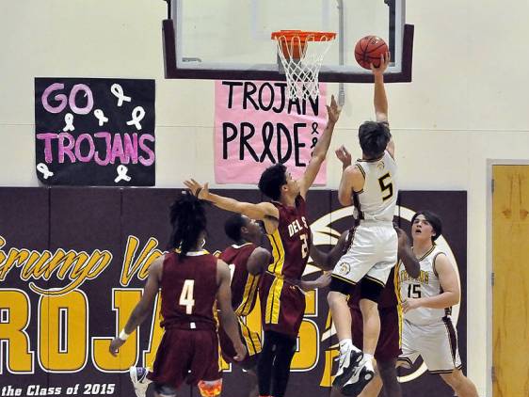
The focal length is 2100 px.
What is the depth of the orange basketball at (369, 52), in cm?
1608.6
